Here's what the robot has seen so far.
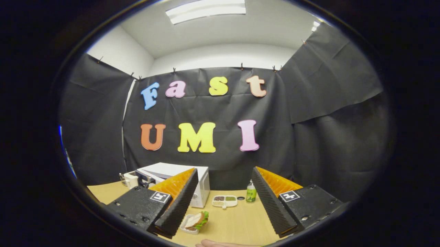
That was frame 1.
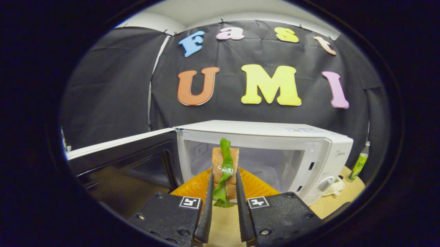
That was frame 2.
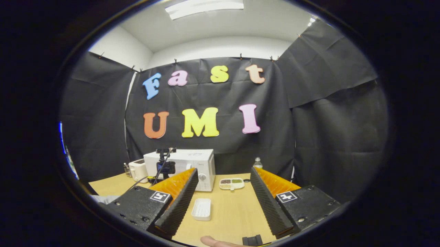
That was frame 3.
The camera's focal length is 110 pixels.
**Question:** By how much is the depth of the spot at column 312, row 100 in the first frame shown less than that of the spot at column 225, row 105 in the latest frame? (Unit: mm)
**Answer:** 434

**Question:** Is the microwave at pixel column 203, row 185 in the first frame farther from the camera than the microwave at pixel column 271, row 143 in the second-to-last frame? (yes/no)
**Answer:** yes

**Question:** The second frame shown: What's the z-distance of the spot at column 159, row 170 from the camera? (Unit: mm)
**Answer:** 185

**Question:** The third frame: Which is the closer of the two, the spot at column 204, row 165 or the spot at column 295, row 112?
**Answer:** spot at column 204, row 165

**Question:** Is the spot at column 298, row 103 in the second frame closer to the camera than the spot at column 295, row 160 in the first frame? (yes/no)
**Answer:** yes

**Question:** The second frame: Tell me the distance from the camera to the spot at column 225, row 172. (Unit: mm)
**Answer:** 113

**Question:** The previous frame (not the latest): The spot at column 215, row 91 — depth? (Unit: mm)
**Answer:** 629

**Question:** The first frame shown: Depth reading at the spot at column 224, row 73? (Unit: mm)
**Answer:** 1058

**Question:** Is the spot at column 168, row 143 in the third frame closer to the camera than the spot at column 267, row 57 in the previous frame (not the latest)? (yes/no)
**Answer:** no

